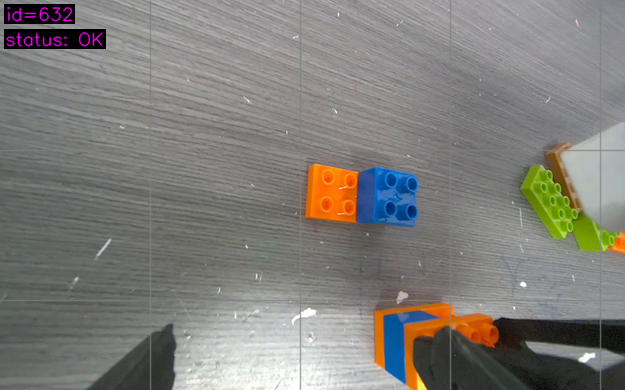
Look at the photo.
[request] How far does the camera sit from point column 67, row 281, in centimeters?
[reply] 12.5 cm from the camera.
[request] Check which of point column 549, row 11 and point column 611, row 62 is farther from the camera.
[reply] Point column 611, row 62 is the farther one.
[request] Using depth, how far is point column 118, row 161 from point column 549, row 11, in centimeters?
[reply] Somewhere around 47.3 cm.
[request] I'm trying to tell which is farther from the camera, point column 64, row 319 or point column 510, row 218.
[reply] point column 510, row 218
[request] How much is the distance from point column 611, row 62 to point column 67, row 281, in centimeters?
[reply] About 62.5 cm, straight-line.
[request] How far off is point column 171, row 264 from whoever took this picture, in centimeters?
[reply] Looks like 14.4 cm.
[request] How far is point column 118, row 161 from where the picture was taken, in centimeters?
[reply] Around 13.8 cm.
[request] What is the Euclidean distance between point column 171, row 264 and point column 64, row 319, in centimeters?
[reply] Approximately 4.9 cm.
